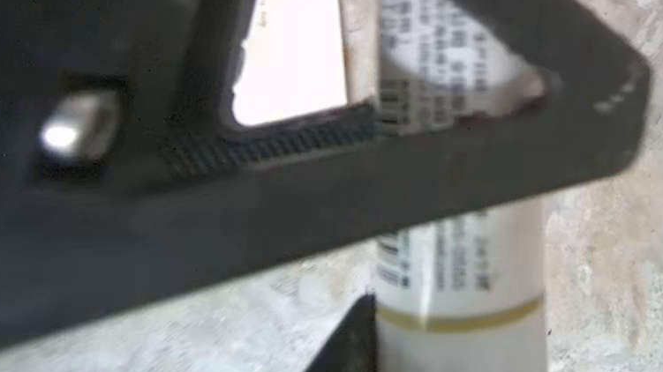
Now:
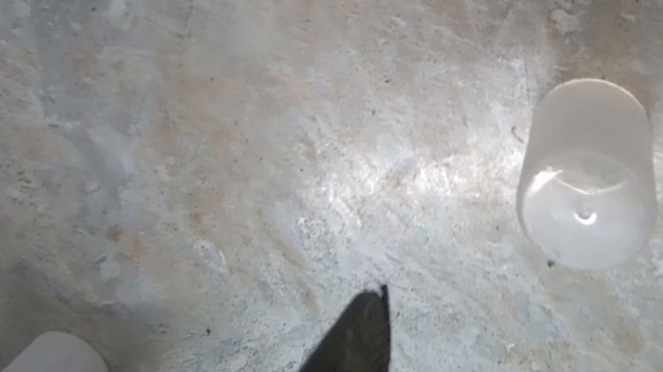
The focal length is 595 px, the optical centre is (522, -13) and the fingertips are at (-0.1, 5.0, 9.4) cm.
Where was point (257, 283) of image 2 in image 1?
[604, 310]
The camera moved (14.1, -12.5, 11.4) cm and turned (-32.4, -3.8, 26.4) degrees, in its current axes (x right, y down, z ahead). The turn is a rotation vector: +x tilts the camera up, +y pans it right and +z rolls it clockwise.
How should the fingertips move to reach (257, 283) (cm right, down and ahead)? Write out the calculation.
Match in image 1: (604, 310)
Lens distortion: small
Without the rotation = (604, 310) rotated by (32.4, 3.8, -26.4) degrees = (684, -112)
Disparity in x = 684 − 257 = 427 px
Pixels from centre = 684 − 522 = 162 px
Depth = (focal length × move right − pixels from centre × move ahead) / disparity = (595 × 14.1 − 162 × 11.4) / 427 = (8389.5 − 1846.8) / 427 = 6542.7 / 427 = 15.3 cm
Right of the camera ≈ -6.8 cm
Down from the camera ≈ 7.1 cm
Offset = (right, down, depth) − fingertips = (-6.8, 7.1, 15.3) − (-0.1, 5.0, 9.4) = (-6.7, 2.1, 5.9) cm
Would the fingertips close on that exact spot? no
